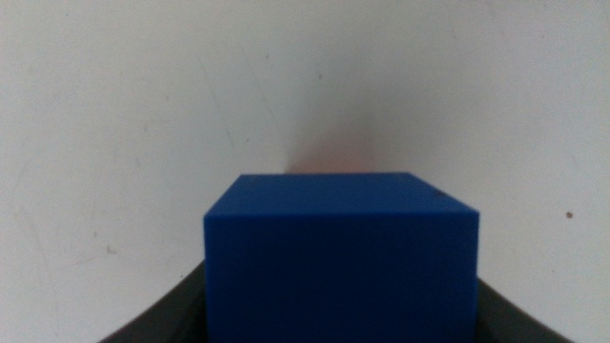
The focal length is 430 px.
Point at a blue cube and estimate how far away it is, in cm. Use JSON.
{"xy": [341, 249], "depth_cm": 10.1}
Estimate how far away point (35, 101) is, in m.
0.224
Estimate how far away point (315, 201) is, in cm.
11.9
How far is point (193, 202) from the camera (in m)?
0.226
